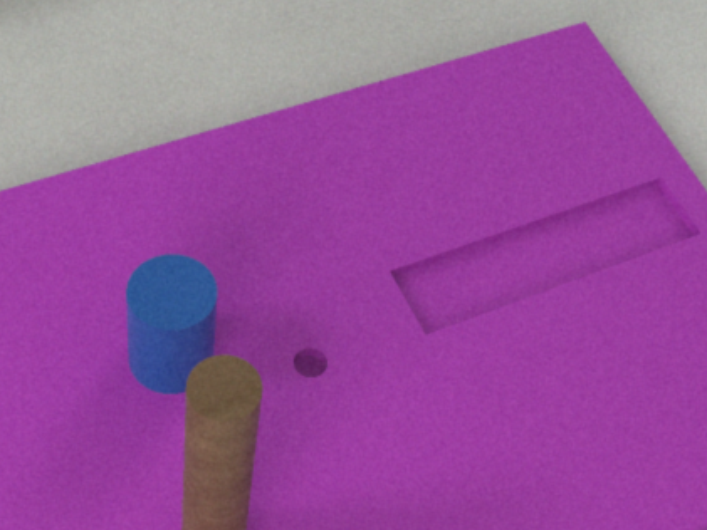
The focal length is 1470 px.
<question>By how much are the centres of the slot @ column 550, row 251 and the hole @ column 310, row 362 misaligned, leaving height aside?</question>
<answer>About 0.064 metres</answer>
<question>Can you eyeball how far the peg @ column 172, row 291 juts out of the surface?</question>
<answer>About 0.026 metres</answer>
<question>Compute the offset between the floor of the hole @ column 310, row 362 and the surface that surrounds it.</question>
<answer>About 0.003 metres</answer>
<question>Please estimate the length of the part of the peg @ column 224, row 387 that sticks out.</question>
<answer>About 0.064 metres</answer>
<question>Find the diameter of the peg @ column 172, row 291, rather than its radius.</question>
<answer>About 0.018 metres</answer>
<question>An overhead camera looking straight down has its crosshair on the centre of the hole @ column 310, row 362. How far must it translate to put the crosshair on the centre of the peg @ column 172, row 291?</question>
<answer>About 0.029 metres</answer>
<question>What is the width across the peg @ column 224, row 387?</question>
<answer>About 0.012 metres</answer>
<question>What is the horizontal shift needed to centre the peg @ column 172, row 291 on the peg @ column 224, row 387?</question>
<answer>About 0.043 metres</answer>
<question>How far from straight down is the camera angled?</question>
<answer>About 34 deg</answer>
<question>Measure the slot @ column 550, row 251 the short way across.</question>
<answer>About 0.018 metres</answer>
